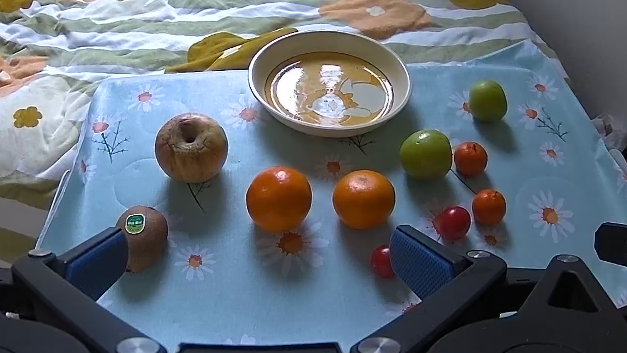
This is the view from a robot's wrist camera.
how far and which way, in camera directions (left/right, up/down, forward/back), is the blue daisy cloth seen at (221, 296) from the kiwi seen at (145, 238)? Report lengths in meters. right: 0.07 m; down: 0.05 m; back: 0.01 m
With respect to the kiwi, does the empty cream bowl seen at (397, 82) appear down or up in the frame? up
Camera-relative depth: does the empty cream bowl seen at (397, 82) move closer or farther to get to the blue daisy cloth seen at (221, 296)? closer
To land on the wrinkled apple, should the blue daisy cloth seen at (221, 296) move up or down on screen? up
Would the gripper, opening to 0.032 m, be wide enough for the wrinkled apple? no
